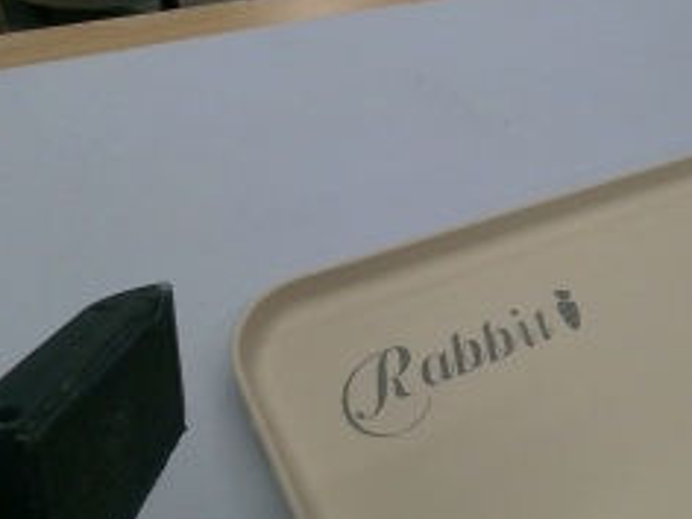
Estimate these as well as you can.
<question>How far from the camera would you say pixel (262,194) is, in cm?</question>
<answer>29.5 centimetres, roughly.</answer>
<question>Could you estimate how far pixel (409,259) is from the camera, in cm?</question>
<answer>Somewhere near 25.6 centimetres.</answer>
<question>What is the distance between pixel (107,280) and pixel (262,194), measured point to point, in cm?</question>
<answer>Just about 7.8 centimetres.</answer>
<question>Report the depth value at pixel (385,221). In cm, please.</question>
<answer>The depth is 28.2 centimetres.</answer>
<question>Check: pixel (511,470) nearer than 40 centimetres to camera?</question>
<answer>Yes.</answer>
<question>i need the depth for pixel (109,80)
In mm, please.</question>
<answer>Roughly 371 millimetres.</answer>
